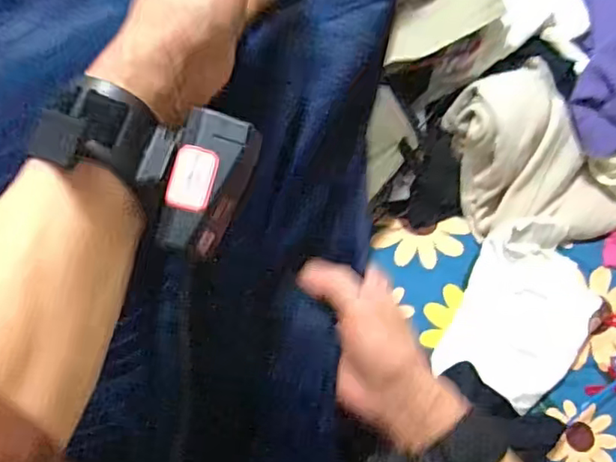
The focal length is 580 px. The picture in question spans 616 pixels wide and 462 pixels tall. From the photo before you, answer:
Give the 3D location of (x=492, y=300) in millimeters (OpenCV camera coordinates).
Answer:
(282, 112, 877)

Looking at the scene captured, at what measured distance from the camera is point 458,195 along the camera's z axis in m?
0.94

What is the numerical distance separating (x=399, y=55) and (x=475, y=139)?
165mm

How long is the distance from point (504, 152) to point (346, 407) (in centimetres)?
59.5

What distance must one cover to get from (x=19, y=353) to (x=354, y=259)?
0.21 metres

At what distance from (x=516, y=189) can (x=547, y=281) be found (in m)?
0.15

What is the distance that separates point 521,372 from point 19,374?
0.76 m

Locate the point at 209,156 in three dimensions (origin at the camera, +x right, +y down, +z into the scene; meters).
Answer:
(-0.045, -0.031, 0.281)

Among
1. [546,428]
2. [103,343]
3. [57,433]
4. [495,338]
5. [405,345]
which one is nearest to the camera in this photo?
[57,433]

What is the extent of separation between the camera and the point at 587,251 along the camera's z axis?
35.94 inches

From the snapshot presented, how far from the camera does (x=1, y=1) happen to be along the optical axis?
396mm

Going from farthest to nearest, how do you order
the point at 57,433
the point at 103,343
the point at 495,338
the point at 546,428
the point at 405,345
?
the point at 495,338
the point at 546,428
the point at 405,345
the point at 103,343
the point at 57,433

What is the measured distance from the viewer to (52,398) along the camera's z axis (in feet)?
0.77

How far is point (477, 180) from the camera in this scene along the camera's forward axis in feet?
2.93

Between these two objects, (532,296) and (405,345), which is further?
(532,296)

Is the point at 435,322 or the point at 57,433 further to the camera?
the point at 435,322

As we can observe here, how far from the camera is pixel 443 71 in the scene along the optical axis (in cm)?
90.5

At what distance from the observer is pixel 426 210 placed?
94.2 cm

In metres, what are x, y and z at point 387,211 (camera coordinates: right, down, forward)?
(0.126, -0.023, 0.941)

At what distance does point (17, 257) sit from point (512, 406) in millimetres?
739

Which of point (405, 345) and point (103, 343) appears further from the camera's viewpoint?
point (405, 345)

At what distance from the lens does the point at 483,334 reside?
0.86 m

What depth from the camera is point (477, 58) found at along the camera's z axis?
877 mm
